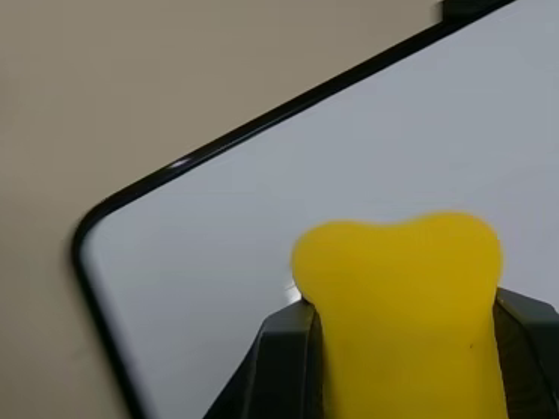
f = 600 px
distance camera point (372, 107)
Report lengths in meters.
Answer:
About 0.144 meters
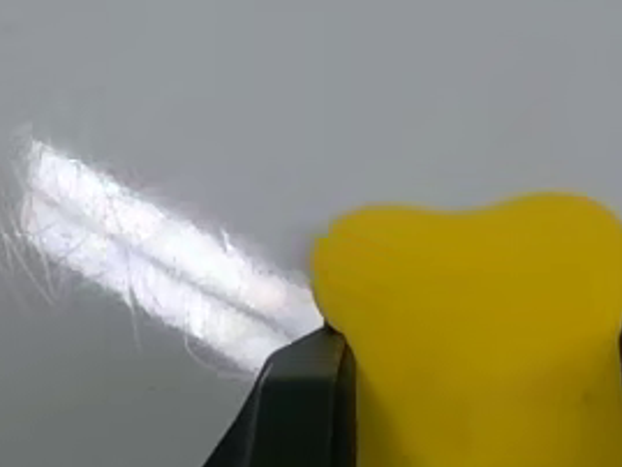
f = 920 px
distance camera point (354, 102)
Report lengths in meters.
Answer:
About 0.119 meters
